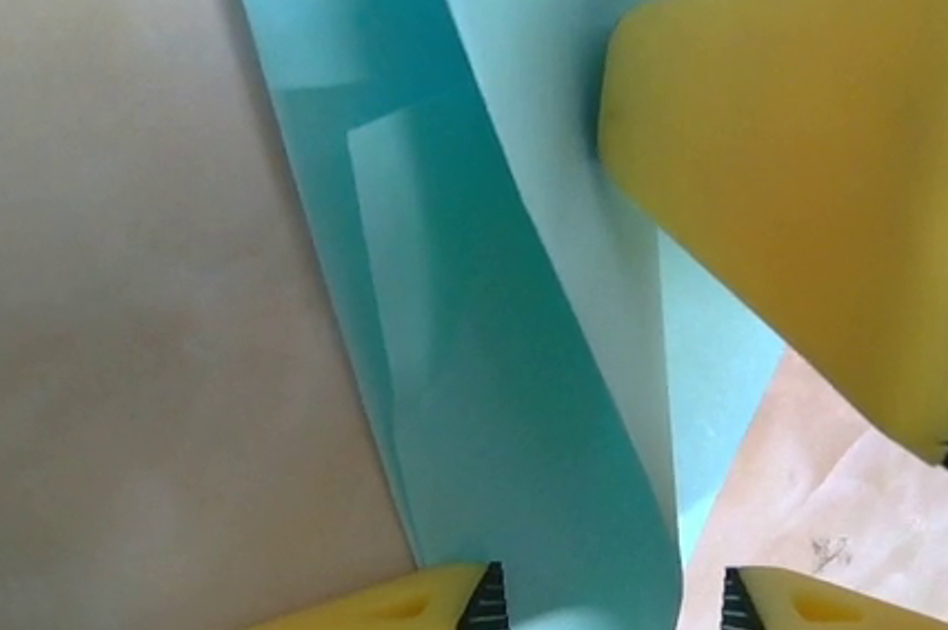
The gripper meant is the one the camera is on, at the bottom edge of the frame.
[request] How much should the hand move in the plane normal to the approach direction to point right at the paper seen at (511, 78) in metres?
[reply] 0.009 m to the left / 0.054 m up.
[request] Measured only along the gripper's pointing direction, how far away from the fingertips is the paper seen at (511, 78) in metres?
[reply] 0.012 m.
